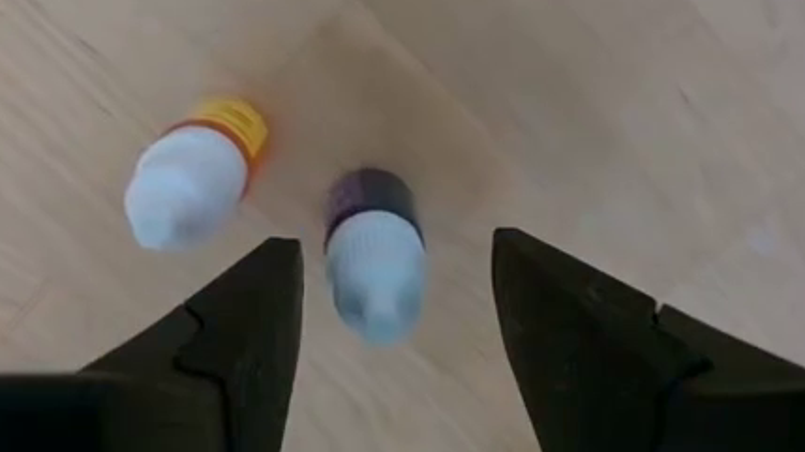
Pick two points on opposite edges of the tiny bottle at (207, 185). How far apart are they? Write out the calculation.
Actual span: about 1.6 cm
Edges: (161, 140), (233, 211)
Apparent span = sqrt((233 - 161)^2 + (211 - 140)^2) = 101 px
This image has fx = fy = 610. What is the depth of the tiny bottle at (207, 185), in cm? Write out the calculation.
Depth = focal length * actual span / apparent span = 610 * 1.6 / 101 = 9.7 cm
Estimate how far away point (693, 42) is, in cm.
12.1
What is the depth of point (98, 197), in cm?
13.3
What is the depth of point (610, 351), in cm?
6.8
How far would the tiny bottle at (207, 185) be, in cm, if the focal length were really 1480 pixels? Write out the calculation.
Depth = focal length * actual span / apparent span = 1480 * 1.6 / 101 = 23.4 cm
